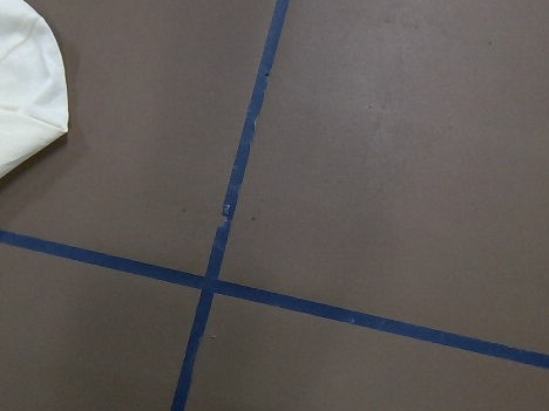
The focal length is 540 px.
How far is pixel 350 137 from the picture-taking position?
1.422 feet

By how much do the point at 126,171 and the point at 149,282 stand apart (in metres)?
0.090

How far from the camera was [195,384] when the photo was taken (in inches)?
15.59

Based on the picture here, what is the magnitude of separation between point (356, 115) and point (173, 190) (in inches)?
6.18

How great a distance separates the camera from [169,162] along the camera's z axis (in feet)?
1.409

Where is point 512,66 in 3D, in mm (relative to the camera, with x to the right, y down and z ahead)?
(193, -113, 446)

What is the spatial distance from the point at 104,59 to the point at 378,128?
22.8 cm

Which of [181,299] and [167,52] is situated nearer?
[181,299]

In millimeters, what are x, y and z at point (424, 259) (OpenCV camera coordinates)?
(115, 41, 415)

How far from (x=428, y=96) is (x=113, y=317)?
0.990ft

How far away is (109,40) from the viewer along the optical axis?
0.450 meters

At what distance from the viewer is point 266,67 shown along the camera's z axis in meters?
0.445

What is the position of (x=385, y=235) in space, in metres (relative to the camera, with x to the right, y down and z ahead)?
(0.086, 0.024, 0.418)

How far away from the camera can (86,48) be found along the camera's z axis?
449mm

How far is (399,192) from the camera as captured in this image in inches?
16.72

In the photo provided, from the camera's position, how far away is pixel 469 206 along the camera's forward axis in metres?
0.423

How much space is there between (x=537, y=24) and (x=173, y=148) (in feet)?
1.035

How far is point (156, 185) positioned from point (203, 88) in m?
0.088

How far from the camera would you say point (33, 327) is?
40.4 centimetres

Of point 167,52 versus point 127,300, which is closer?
point 127,300

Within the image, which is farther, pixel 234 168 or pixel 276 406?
pixel 234 168
